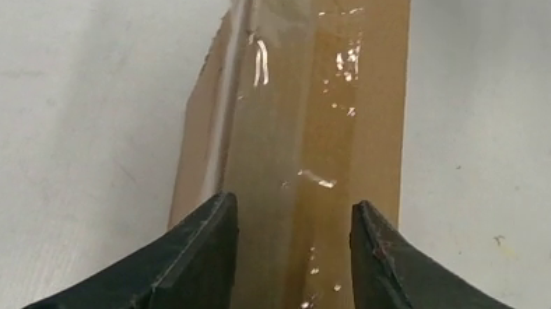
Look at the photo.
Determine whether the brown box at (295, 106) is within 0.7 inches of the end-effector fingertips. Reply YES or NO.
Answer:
NO
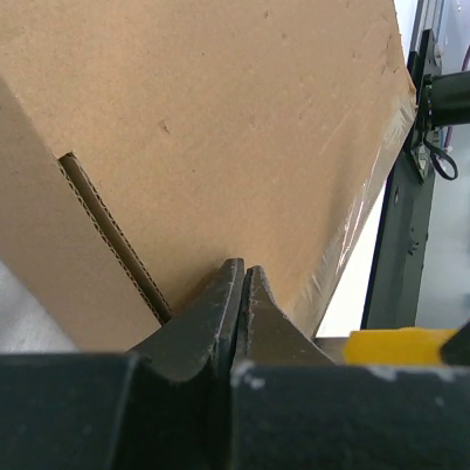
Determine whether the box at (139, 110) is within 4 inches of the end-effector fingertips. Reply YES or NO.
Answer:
YES
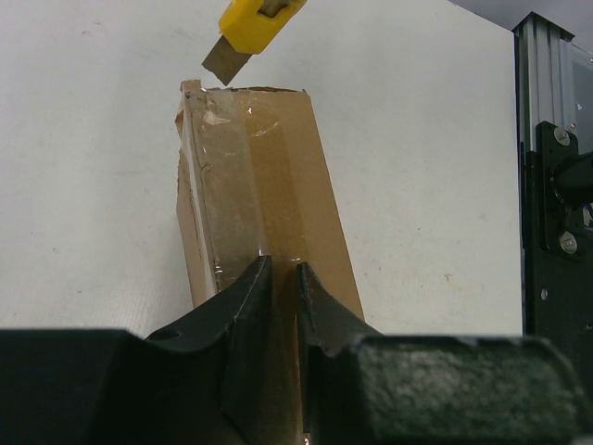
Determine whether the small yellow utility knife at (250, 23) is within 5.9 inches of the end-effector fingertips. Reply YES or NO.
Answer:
YES
